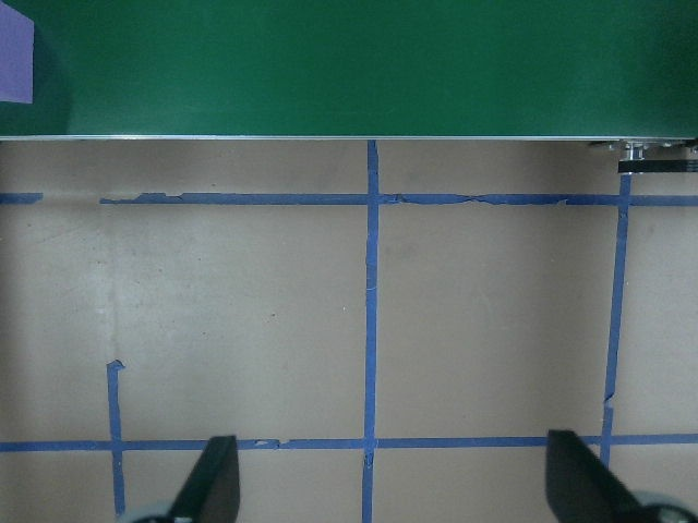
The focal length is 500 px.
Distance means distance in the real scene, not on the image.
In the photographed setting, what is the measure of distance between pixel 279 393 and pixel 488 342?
0.209 metres

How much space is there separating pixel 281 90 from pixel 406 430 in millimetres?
338

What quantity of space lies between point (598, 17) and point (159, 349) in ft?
1.550

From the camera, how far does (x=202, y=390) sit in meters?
0.488

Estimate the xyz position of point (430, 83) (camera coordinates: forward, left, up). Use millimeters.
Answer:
(389, -59, 137)

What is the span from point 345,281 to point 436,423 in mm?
170

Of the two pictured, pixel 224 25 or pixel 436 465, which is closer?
pixel 224 25

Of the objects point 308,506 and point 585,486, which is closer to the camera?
point 585,486

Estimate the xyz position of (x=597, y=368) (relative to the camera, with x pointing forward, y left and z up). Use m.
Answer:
(0.500, -0.242, -0.107)

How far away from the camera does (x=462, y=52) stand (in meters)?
0.388

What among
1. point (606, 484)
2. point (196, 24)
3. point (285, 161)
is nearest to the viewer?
point (606, 484)

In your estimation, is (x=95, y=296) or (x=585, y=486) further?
(x=95, y=296)

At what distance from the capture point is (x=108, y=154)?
456 mm

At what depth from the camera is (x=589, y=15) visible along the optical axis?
389mm

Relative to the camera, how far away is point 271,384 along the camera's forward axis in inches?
19.27

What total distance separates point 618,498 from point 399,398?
15.57 inches

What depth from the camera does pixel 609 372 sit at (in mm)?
501

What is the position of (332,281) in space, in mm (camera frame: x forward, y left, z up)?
(479, 20, -20)

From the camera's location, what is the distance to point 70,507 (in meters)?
0.498

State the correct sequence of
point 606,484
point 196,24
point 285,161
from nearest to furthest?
point 606,484 → point 196,24 → point 285,161

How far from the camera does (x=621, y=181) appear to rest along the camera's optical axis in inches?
18.77

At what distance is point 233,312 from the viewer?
1.571 ft

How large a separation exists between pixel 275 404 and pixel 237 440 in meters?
0.052
